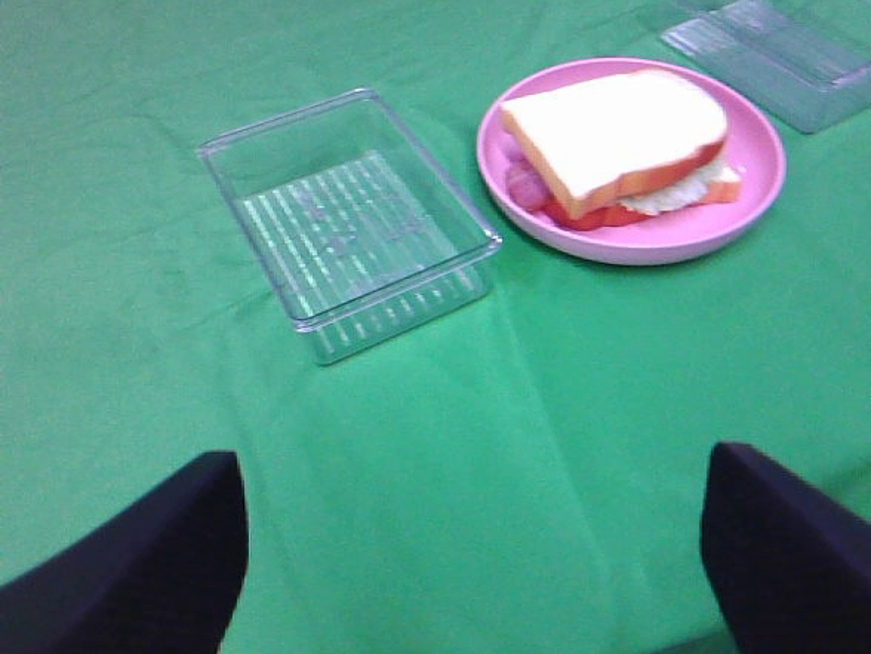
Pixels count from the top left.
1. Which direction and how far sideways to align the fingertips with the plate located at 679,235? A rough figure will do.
right 15 cm
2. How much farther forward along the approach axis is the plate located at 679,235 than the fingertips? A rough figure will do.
38 cm
